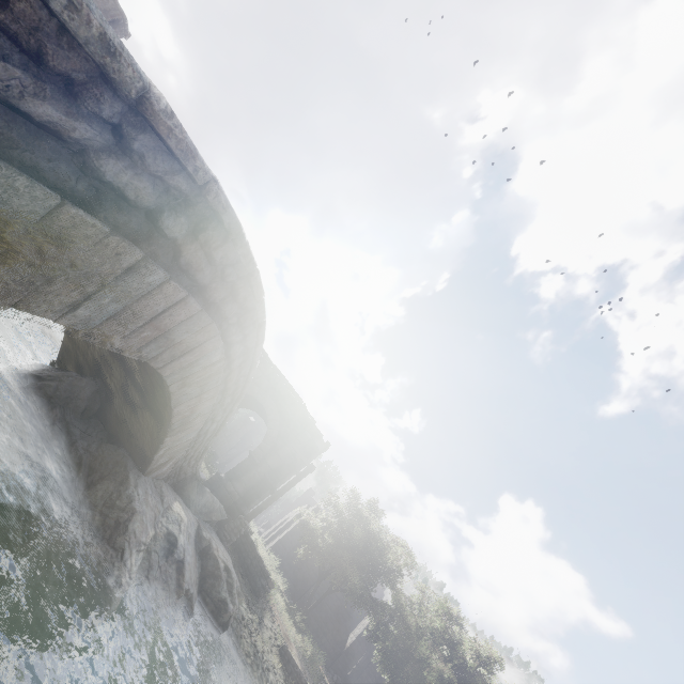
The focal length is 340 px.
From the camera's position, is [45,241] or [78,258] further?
[78,258]

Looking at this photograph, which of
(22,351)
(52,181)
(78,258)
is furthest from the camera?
(22,351)

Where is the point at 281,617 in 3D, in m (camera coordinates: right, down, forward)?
(-2.88, 13.14, 16.33)

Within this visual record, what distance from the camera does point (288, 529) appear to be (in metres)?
31.2

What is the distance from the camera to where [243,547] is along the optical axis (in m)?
15.6

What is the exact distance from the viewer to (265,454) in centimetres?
1738

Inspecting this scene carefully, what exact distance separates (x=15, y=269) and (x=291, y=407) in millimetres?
17201

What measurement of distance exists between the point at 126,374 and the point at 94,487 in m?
2.26

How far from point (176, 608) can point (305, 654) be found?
1197 centimetres

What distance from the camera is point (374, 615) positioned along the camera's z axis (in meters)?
21.9

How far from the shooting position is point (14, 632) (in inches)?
207

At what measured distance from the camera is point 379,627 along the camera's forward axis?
2167 cm

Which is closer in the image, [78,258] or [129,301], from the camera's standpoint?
[78,258]

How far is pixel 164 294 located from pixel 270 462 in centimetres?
1532

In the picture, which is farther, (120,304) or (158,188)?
(120,304)

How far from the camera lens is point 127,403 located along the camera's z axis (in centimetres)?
710

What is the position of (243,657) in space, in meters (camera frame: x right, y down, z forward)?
(-3.23, 10.31, 11.16)

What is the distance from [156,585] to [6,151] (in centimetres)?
897

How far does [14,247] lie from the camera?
2088mm

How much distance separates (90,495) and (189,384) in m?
3.65

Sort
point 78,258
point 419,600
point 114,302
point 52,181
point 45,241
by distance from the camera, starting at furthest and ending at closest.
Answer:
1. point 419,600
2. point 114,302
3. point 78,258
4. point 45,241
5. point 52,181

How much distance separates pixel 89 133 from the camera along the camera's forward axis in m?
1.92

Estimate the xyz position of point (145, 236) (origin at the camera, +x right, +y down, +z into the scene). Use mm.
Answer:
(-1553, -834, 2709)
